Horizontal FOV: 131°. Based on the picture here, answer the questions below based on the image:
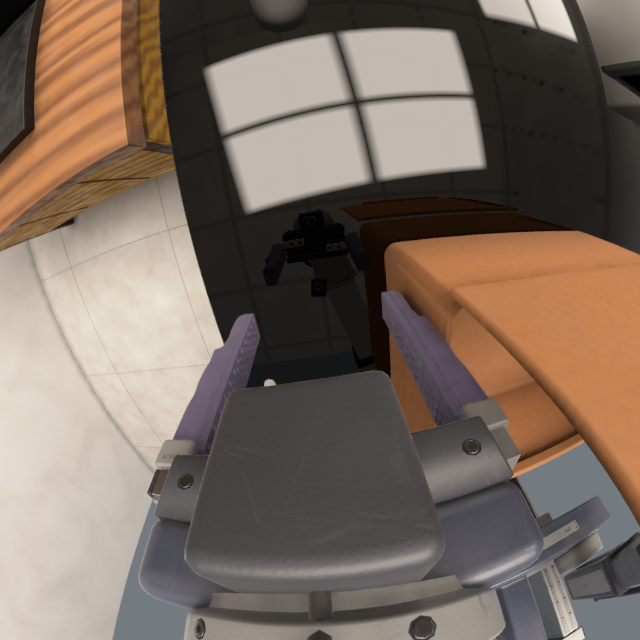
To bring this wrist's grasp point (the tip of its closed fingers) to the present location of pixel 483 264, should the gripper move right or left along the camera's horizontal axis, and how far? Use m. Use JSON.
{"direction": "right", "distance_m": 0.087}

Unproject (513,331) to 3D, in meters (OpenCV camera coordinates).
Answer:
(0.053, 0.003, 0.064)

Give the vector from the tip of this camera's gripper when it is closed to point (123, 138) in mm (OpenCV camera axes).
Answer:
(-259, -237, 83)

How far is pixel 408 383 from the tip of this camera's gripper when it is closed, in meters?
0.077

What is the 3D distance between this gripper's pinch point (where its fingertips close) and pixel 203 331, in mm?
1045

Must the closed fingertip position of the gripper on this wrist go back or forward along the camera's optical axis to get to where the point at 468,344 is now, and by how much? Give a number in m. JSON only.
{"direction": "forward", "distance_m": 0.067}

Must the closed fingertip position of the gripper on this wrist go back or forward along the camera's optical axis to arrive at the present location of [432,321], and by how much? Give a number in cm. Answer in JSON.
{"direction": "back", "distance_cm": 4.9}

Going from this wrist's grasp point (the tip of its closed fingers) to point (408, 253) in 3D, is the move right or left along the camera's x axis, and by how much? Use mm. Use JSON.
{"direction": "right", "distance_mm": 55}

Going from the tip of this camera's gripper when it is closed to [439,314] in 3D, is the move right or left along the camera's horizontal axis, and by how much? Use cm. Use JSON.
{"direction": "right", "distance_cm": 5.0}

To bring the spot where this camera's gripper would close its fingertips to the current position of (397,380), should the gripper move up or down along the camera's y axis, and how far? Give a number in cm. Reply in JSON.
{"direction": "down", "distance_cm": 5.2}

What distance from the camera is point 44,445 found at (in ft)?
2.592

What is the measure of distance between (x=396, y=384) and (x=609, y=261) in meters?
0.192

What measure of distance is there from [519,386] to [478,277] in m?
0.237

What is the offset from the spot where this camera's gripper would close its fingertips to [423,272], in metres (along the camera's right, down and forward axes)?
(0.053, -0.021, -0.035)

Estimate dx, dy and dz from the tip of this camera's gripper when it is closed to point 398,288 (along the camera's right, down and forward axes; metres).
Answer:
(0.050, -0.017, 0.004)

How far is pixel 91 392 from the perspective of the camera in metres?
1.232

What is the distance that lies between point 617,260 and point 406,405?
19.1 centimetres

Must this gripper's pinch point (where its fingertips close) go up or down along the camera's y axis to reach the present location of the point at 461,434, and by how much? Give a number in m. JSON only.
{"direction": "down", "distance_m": 0.030}

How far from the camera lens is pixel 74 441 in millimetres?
1000

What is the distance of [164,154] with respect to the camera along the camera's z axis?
0.468m
